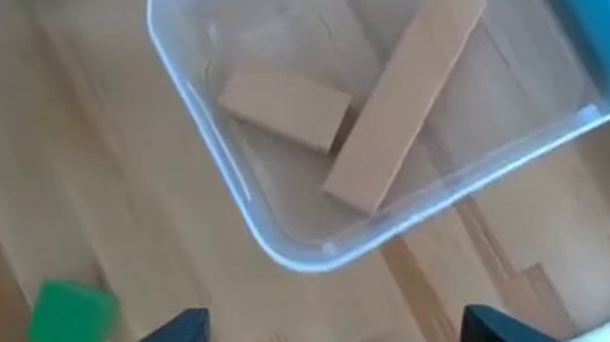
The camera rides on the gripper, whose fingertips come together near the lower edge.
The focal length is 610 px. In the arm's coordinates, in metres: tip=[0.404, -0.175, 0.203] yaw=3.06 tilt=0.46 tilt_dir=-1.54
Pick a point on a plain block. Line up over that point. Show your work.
Plain block: at (437, 31)
Spot straight below the gripper: (325, 303)
Offset right in the image: about 0.056 m
Offset up in the image: about 0.135 m
Image right, in the arm's axes = (cos(yaw), sin(yaw)) = (cos(3.06), sin(3.06)) = (-0.997, 0.082)
Image up, in the arm's axes = (-sin(yaw), cos(yaw)) = (-0.082, -0.997)
Move = offset right * image right + offset up * image up = 0.056 * (-0.997, 0.082) + 0.135 * (-0.082, -0.997) = (-0.067, -0.130) m
Goal = tip + move = (0.404, -0.175) + (-0.067, -0.130) = (0.337, -0.305) m
Length of the move = sqrt((-0.067)^2 + (-0.130)^2) = 0.146 m
Lined up already (within 0.02 m)? 0.146 >= 0.02, so no
